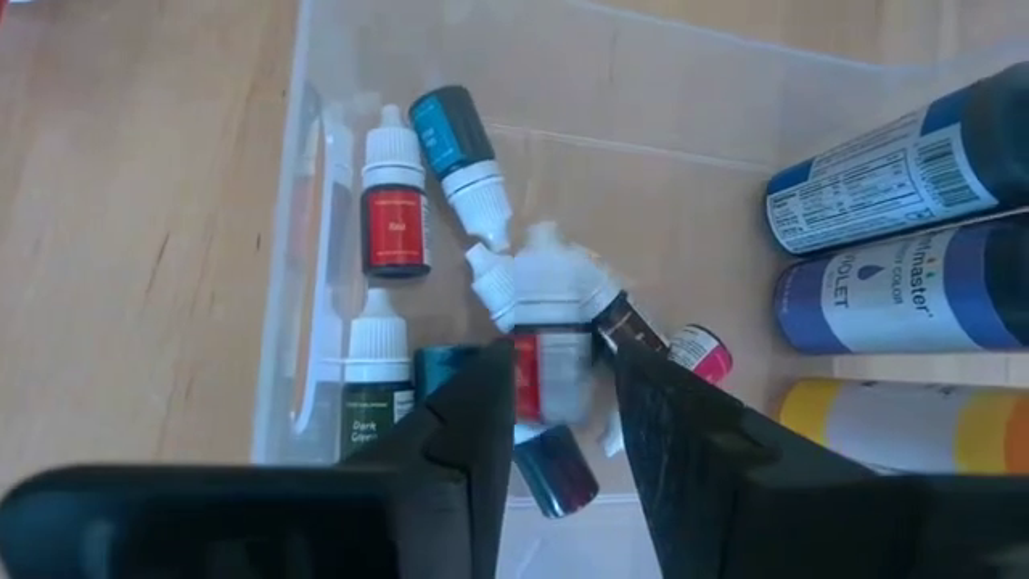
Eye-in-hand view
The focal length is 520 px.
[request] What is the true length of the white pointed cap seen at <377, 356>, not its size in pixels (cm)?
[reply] 2.4
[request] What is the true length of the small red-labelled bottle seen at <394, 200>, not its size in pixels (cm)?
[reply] 5.0
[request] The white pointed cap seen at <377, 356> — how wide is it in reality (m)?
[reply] 0.014
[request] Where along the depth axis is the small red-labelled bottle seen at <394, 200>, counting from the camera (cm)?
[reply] 13.8
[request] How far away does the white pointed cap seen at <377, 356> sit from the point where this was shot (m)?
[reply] 0.132
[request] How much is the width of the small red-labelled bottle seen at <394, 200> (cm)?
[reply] 1.6
